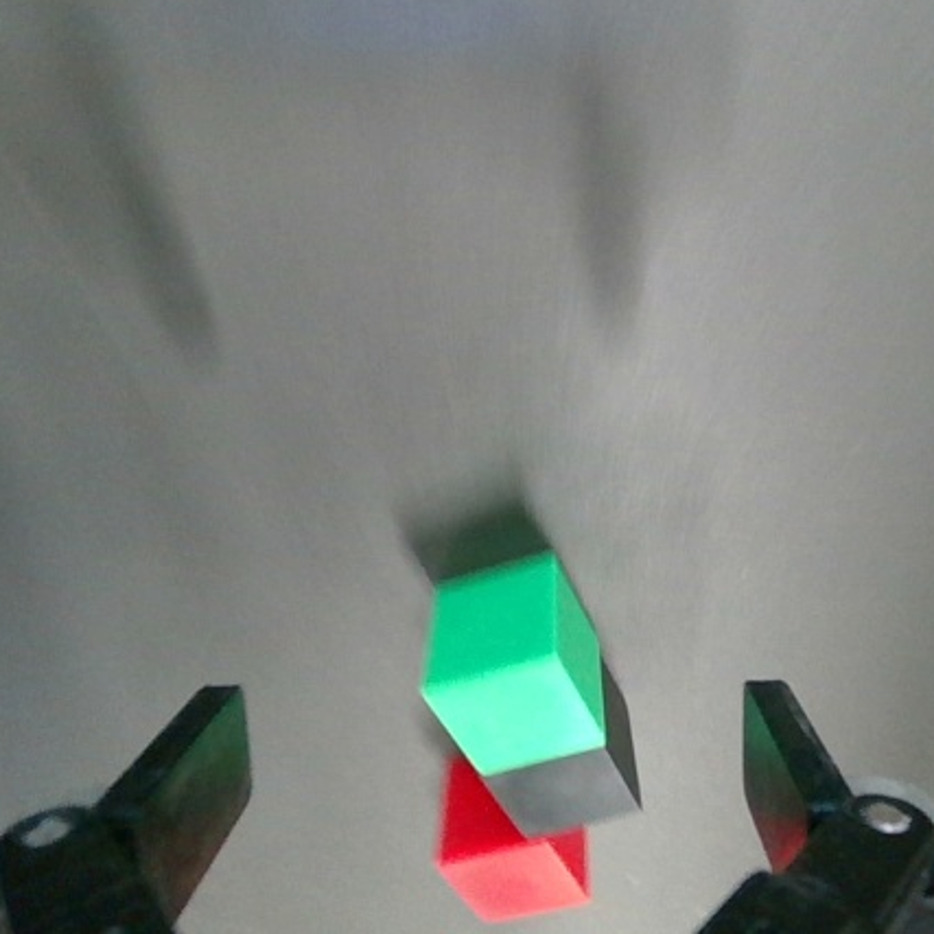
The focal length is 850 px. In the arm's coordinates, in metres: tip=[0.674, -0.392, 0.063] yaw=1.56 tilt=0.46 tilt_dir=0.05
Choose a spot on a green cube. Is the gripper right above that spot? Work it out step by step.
Green cube: pixel (512, 676)
Spot straight below the gripper: (500, 523)
Gap right in the picture: about 0.002 m
Gap up in the picture: about -0.012 m
Picture right, in the arm's axes = (cos(yaw), sin(yaw)) = (cos(1.56), sin(1.56)) = (0.011, 1.000)
Picture up, in the arm's axes = (-sin(yaw), cos(yaw)) = (-1.000, 0.011)
Move = gap right * picture right + gap up * picture up = 0.002 * (0.011, 1.000) + (-0.012) * (-1.000, 0.011) = (0.012, 0.002) m
Goal = tip + move = (0.674, -0.392) + (0.012, 0.002) = (0.686, -0.390) m
Length of the move = sqrt(0.012^2 + 0.002^2) = 0.012 m
Lined up (within 0.02 m)? 0.012 < 0.02, so yes
